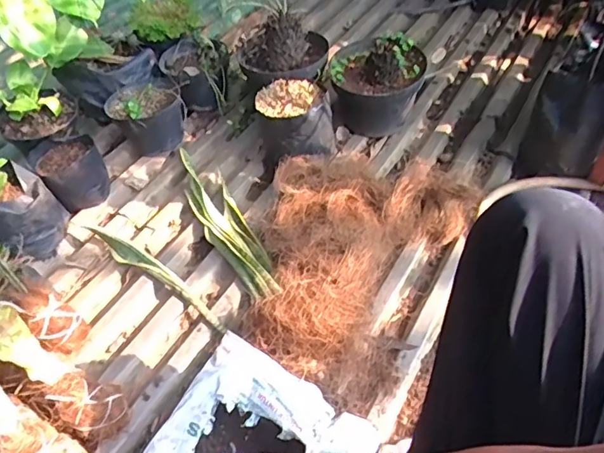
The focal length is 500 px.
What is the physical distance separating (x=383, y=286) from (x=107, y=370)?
0.487 meters

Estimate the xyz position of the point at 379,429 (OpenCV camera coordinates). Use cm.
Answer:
(11.5, 29.9, 74.0)

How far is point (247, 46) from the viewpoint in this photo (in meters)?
1.225

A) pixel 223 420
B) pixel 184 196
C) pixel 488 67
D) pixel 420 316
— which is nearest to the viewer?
pixel 223 420

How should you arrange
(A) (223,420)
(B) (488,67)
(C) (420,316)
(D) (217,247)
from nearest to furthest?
(A) (223,420), (C) (420,316), (D) (217,247), (B) (488,67)

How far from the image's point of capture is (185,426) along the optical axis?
28.29 inches

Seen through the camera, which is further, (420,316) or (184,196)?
(184,196)

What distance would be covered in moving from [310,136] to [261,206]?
0.177m

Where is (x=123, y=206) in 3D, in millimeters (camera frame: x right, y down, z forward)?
(-377, -42, 1059)

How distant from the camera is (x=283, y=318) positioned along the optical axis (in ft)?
2.558

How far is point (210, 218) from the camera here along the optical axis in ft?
3.343

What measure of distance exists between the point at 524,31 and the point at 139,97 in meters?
1.161

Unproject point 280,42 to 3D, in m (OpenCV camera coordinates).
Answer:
(-0.048, -0.405, 1.106)

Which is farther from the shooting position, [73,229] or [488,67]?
[488,67]

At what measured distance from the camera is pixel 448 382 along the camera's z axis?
0.488 m

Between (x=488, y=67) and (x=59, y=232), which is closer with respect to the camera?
(x=59, y=232)

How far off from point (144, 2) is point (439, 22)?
0.840 meters

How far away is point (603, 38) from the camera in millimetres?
1015

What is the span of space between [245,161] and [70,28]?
45.8 cm

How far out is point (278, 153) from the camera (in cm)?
106.3

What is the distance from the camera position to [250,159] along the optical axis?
1.111 meters

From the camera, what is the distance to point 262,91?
1061 millimetres

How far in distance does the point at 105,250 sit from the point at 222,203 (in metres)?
0.251
